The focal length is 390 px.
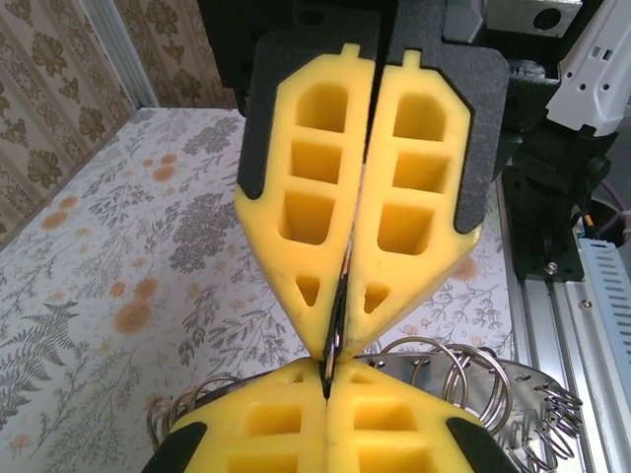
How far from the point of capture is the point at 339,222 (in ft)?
0.26

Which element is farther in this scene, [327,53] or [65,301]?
[65,301]

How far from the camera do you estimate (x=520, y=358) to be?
1.251 ft

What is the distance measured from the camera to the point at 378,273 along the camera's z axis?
0.253 ft

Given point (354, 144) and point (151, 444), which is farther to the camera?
point (151, 444)

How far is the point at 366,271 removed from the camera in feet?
0.25

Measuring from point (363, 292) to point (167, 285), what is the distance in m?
0.46

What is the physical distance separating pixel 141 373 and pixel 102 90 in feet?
2.05

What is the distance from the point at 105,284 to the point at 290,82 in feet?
1.68

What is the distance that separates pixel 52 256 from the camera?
548mm

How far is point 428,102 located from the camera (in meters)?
0.08

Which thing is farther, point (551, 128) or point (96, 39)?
point (96, 39)

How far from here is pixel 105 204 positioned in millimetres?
616

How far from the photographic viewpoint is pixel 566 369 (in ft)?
1.22

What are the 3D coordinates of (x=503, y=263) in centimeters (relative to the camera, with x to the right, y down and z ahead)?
(22.1, 3.2, 45.9)

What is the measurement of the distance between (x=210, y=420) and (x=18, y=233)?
28.21 inches

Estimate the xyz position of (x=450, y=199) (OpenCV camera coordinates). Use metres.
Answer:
(0.027, -0.008, 0.078)

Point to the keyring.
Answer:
(449, 367)
